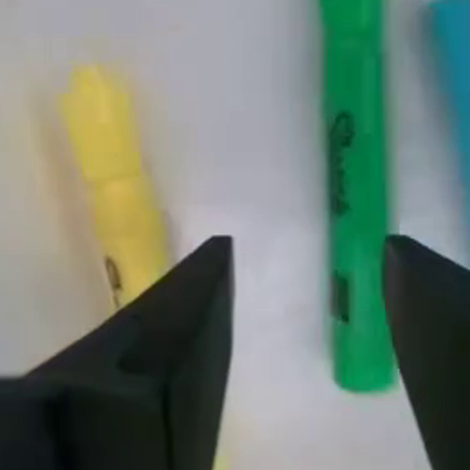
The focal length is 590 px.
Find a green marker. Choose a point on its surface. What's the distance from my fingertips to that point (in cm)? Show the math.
Where the fingertips would meet: pixel (314, 266), depth ≈ 11.0 cm
Green marker: pixel (351, 158), depth ≈ 14.4 cm
Ahead = object depth - fingertip depth = 14.4 - 11.0 = 3.4 cm
Right of the fingertips ≈ 1.3 cm
Down from the fingertips ≈ -2.1 cm
Straight-line distance = √(ahead² + right² + down²) = √(3.4² + 1.3² + (-2.1)²) = 4.2 cm
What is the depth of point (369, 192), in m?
0.15
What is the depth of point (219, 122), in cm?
16.0
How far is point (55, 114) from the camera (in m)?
0.16
